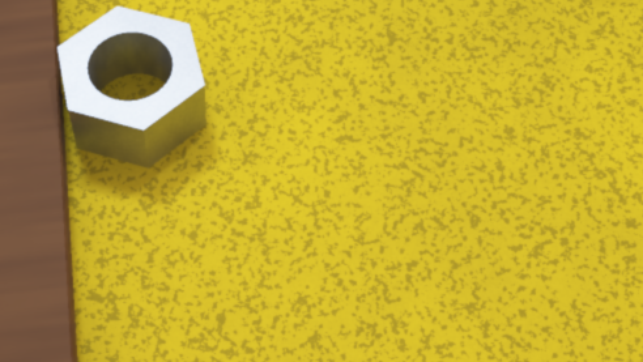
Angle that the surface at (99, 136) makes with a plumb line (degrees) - 0°
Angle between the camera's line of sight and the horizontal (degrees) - 59°
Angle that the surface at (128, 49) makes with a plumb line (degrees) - 0°
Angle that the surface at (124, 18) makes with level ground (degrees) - 0°
